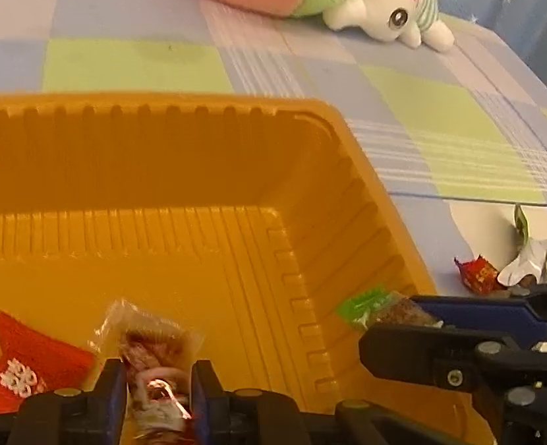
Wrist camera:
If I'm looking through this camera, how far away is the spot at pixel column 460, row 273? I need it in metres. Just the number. 0.330
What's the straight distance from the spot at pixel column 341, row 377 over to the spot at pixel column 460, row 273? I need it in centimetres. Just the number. 13.8
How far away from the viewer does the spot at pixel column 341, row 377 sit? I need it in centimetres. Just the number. 24.3
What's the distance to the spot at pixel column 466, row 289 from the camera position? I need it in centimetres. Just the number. 32.2
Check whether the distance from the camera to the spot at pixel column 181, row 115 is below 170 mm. No.
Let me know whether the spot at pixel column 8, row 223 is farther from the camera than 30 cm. No.
